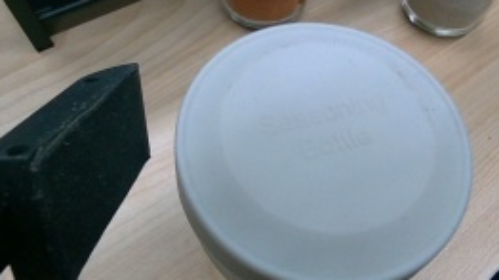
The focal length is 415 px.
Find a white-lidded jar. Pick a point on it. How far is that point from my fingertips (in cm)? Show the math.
Where the fingertips would meet: at (330, 89), depth: about 11.2 cm
White-lidded jar: at (323, 165), depth: about 7.4 cm
Ahead = object depth - fingertip depth = 7.4 - 11.2 = -3.8 cm
Right of the fingertips: about -0.5 cm
Down from the fingertips: about 1.3 cm
Distance = sqrt(ahead^2 + right^2 + down^2) = sqrt((-3.8)^2 + (-0.5)^2 + 1.3^2) = 4.0 cm
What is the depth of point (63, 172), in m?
0.068
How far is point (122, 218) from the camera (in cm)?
19.8
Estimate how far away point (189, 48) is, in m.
0.262
